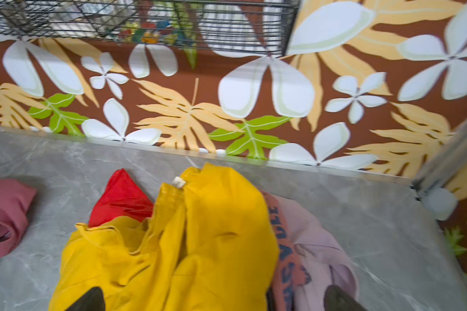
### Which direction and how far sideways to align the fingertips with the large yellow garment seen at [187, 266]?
left by 2.3 cm

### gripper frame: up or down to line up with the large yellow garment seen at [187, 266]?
down

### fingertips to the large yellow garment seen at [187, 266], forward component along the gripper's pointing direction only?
10.1 cm

